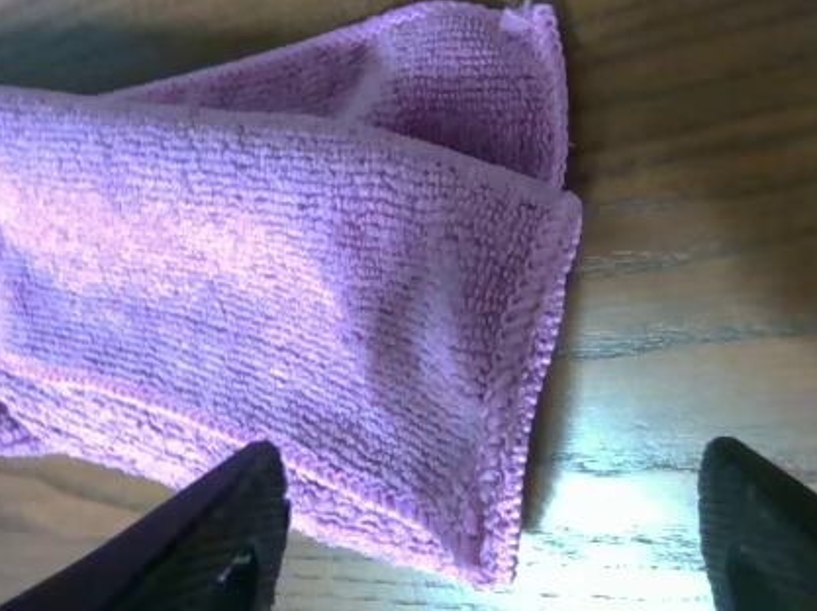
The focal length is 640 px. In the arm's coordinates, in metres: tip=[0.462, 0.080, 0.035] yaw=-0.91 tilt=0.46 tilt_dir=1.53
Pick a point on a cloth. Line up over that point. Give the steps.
Cloth: at (212, 259)
Spot straight below the gripper: (526, 433)
Gap right in the picture ≈ -0.065 m
Gap up in the picture ≈ 0.029 m
Picture right, in the arm's axes = (cos(yaw), sin(yaw)) = (cos(-0.91), sin(-0.91)) = (0.614, -0.790)
Picture up, in the arm's axes = (-sin(yaw), cos(yaw)) = (0.790, 0.614)
Move = gap right × picture right + gap up × picture up = -0.065 × (0.614, -0.790) + 0.029 × (0.790, 0.614) = (-0.017, 0.069) m
Target = tip + move = (0.462, 0.080) + (-0.017, 0.069) = (0.445, 0.149) m
Distance to move = √((-0.017)² + 0.069²) = 0.071 m
Lined up to begin with (within 0.02 m)? 0.071 ≥ 0.02, so no
